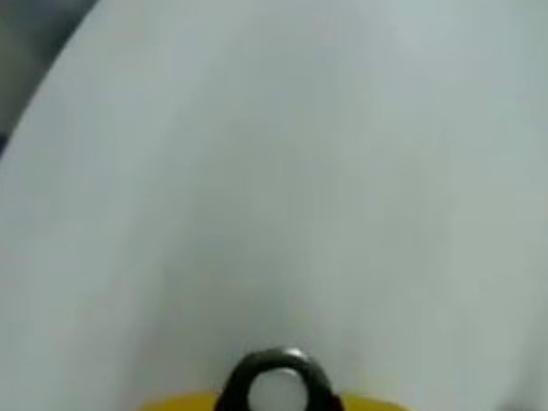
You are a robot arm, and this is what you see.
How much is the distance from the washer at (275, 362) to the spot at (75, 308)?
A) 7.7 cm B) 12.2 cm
A)
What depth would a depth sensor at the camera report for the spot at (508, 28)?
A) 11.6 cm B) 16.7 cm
B)
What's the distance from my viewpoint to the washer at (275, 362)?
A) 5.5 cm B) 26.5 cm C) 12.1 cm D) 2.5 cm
C)
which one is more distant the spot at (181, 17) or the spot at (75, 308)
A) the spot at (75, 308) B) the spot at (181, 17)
B)
